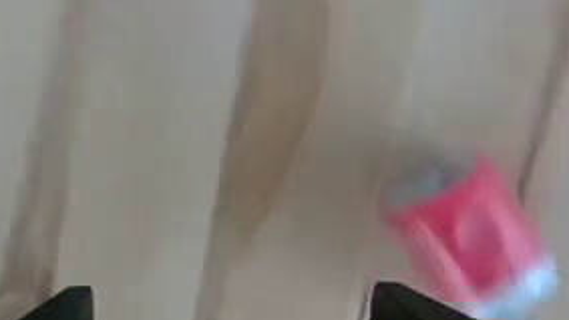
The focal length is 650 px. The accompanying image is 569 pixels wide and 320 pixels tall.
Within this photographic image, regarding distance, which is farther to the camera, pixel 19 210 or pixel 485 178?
pixel 19 210

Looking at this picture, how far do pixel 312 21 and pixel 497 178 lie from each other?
0.063m

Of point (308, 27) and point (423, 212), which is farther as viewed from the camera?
point (308, 27)

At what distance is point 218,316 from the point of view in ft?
0.632

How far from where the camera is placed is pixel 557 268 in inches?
7.59

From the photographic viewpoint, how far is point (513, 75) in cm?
18.7

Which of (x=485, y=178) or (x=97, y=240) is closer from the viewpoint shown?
(x=485, y=178)

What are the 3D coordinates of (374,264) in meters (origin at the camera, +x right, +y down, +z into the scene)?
(0.025, 0.030, 0.192)

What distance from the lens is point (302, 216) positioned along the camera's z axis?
0.623 feet

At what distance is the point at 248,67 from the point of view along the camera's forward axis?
7.30 inches

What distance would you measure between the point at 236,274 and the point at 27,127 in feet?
0.247

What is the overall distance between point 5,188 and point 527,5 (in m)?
0.154

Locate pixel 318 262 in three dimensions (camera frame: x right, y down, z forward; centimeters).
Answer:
(0.9, 3.0, 19.2)

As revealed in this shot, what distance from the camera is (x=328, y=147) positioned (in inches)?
7.41

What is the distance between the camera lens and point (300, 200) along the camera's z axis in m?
0.189

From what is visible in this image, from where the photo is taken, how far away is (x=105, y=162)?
0.614 ft

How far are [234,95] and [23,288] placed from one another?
8.7cm

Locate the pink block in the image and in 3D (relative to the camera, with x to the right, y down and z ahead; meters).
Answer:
[469,238], at (0.043, 0.019, 0.163)
